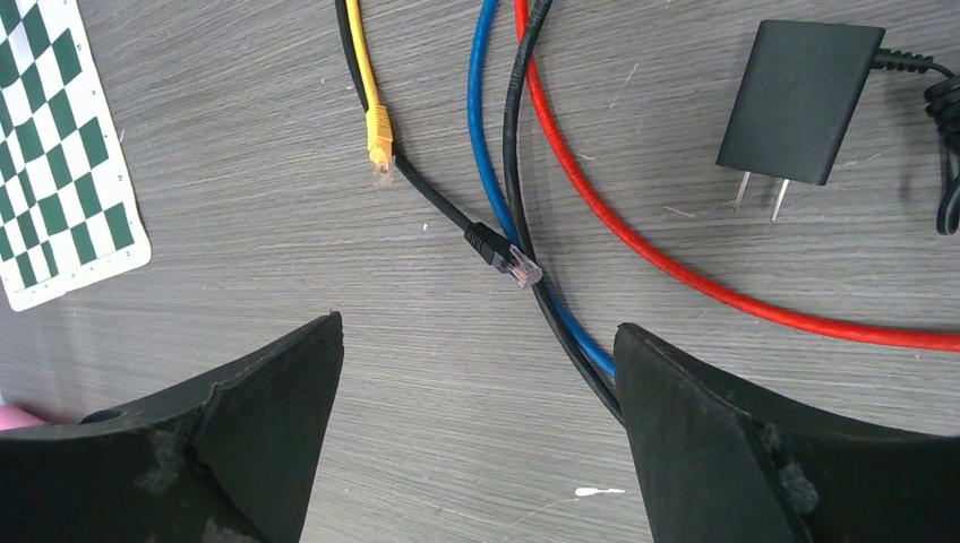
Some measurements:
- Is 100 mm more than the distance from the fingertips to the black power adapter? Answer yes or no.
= no
